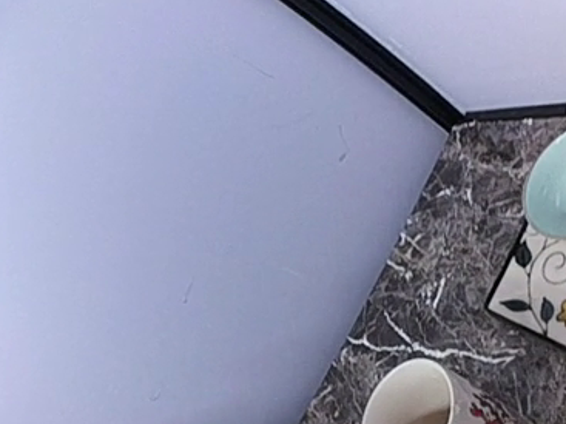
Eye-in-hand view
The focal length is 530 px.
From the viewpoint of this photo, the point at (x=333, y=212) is 743 mm away.
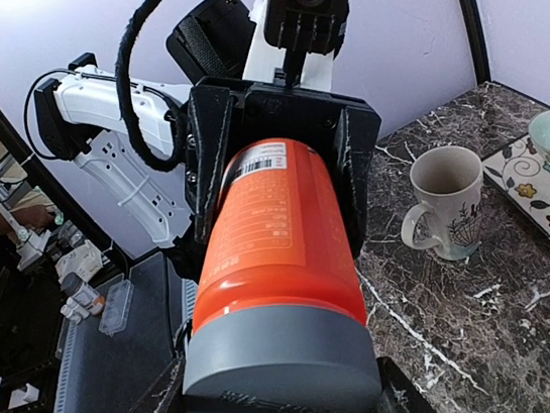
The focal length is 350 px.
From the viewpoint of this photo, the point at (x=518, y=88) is 637 mm away.
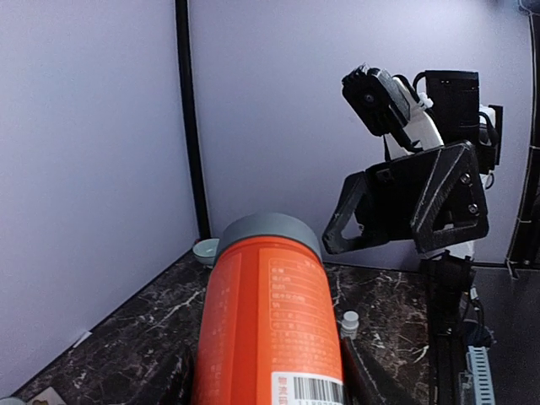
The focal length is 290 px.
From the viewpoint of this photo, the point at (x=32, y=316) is 439 mm away.
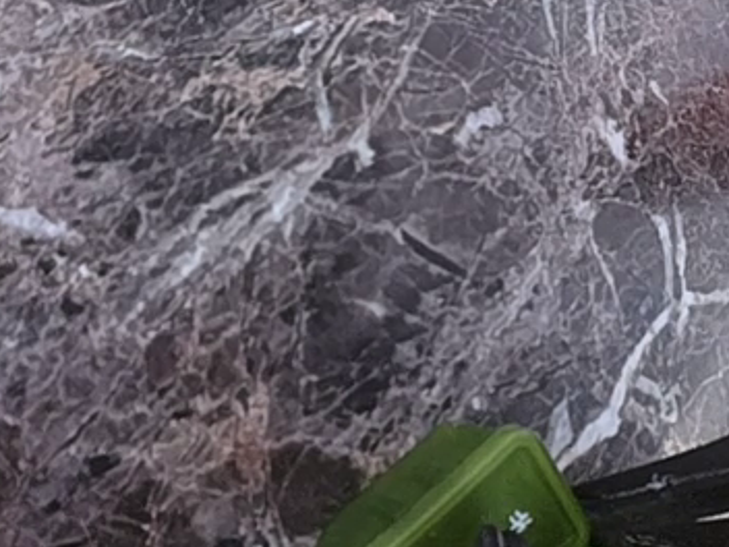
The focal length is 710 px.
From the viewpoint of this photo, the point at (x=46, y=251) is 97 mm away.
